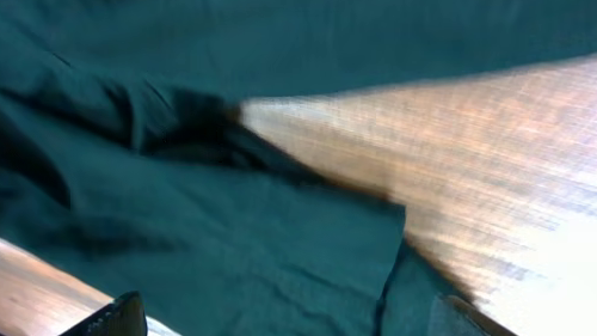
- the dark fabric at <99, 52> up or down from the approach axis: up
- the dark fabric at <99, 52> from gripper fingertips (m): 0.215
